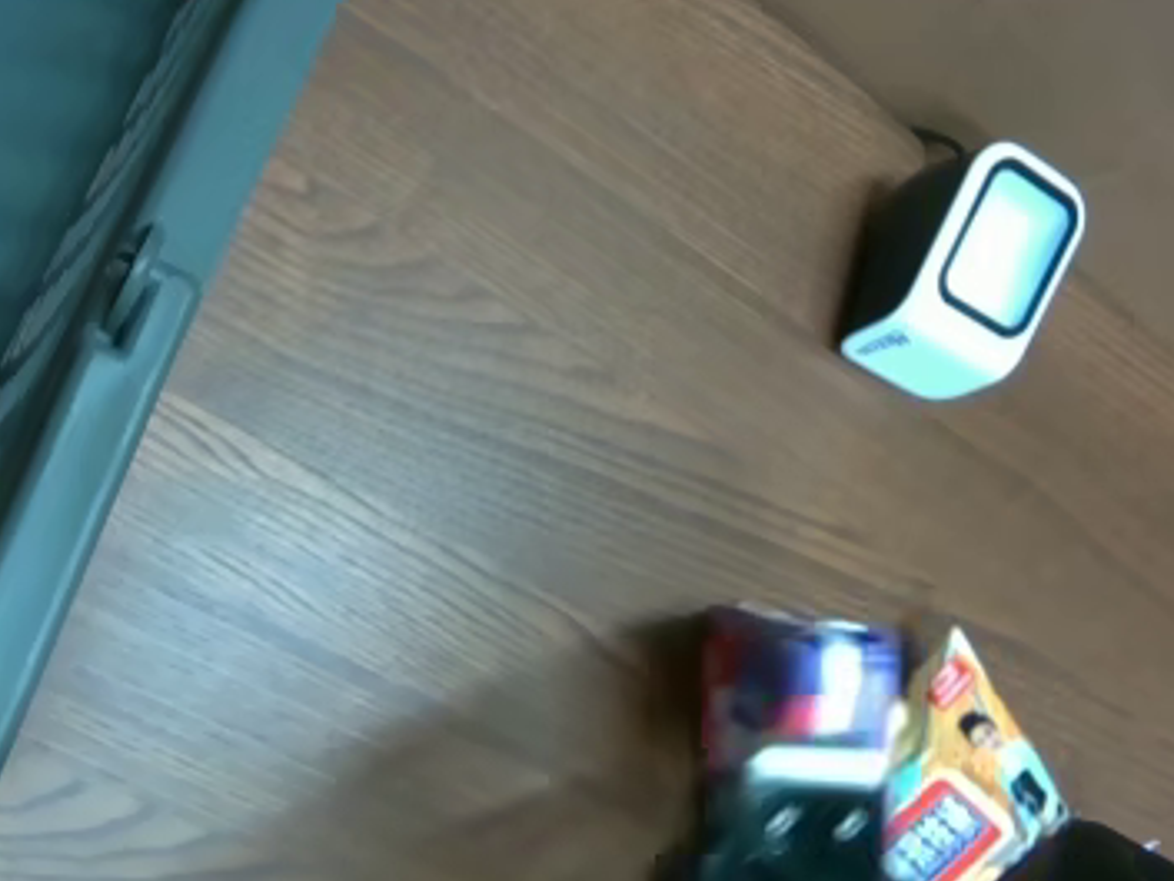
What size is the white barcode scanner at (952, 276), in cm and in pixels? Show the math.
Physical size ~ 13.8 cm
Edge pixels: (899, 383), (1016, 148)
Size in the image = sqrt((1016 - 899)**2 + (383 - 148)**2) = 263 px
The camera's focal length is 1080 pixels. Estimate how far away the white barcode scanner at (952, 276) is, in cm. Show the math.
Depth = focal length * physical size / size in the image = 1080 * 13.8 / 263 = 56.7 cm
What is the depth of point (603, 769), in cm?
54.5
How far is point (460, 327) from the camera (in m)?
0.532
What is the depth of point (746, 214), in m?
0.612
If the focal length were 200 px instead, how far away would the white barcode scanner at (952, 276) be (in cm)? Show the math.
Depth = focal length * physical size / size in the image = 200 * 13.8 / 263 = 10.5 cm
